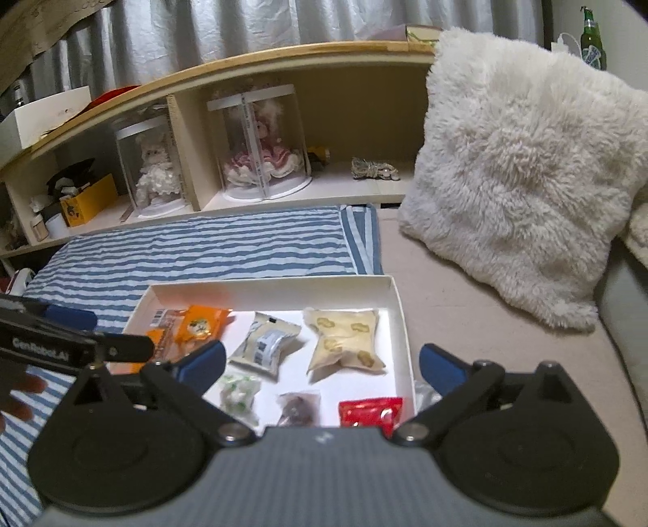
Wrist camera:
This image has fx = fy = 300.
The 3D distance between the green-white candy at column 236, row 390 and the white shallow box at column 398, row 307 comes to 18.5 cm.
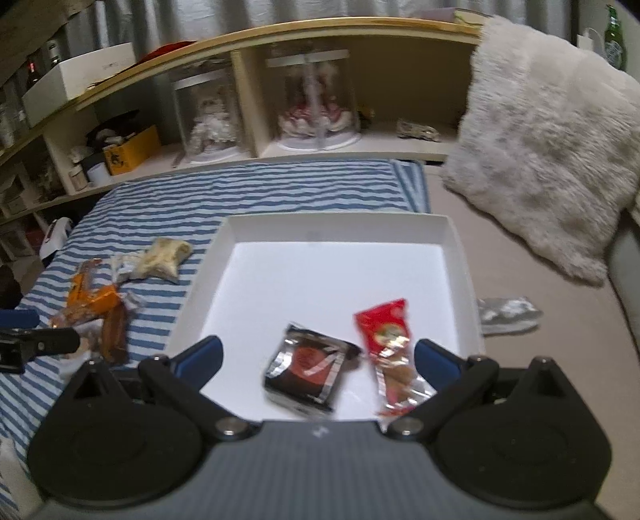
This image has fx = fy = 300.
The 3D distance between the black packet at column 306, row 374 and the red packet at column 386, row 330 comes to 9.4 cm.
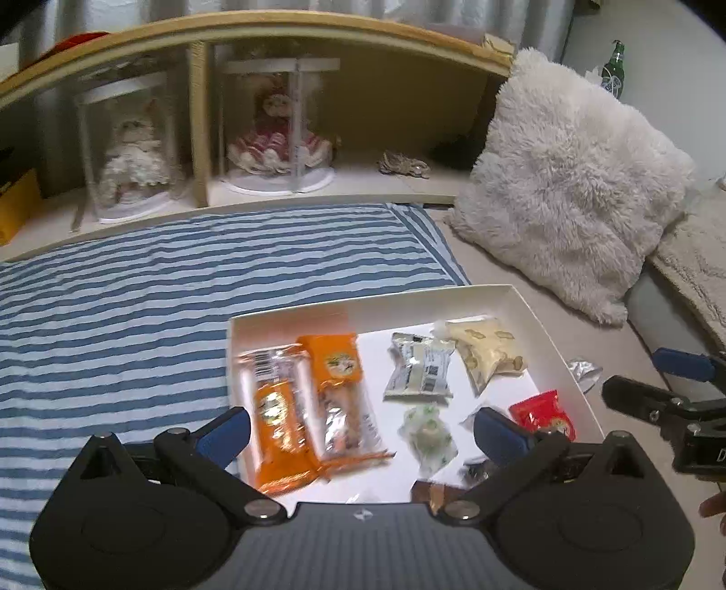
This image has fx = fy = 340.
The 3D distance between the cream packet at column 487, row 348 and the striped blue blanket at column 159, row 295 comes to 36.3 cm.
